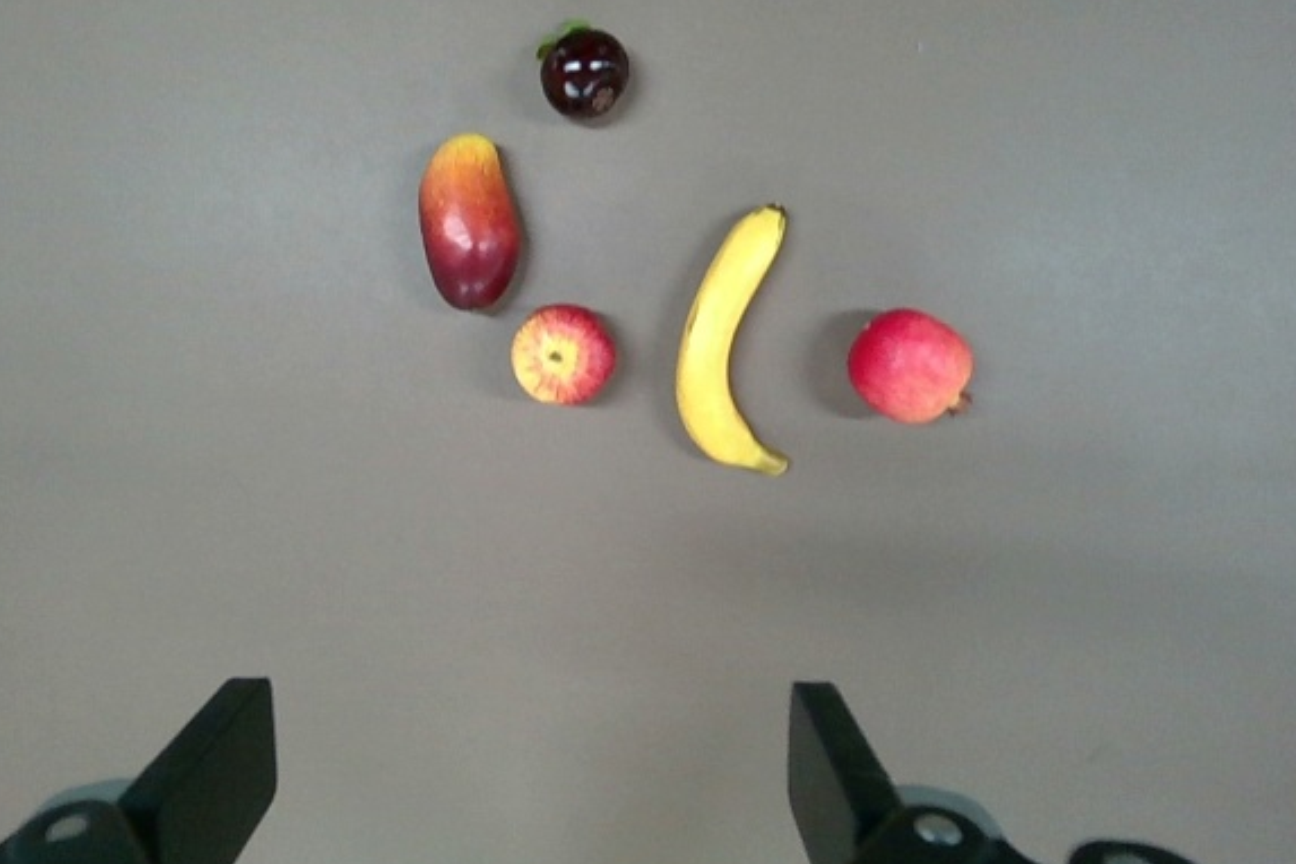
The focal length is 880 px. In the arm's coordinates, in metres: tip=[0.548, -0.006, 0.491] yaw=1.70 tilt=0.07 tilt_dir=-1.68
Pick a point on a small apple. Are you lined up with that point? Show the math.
Small apple: at (564, 353)
Spot straight below the gripper: (621, 432)
Error right in the picture ~ -0.035 m
Error up in the picture ~ 0.061 m
Picture right, in the arm's axes = (cos(yaw), sin(yaw)) = (cos(1.70), sin(1.70)) = (-0.129, 0.992)
Picture up, in the arm's axes = (-sin(yaw), cos(yaw)) = (-0.992, -0.129)
Move = error right * picture right + error up * picture up = -0.035 * (-0.129, 0.992) + 0.061 * (-0.992, -0.129) = (-0.056, -0.043) m
Goal = tip + move = (0.548, -0.006) + (-0.056, -0.043) = (0.492, -0.049) m
Length of the move = sqrt((-0.056)**2 + (-0.043)**2) = 0.071 m
Lined up (within 0.02 m)? 0.071 >= 0.02, so no
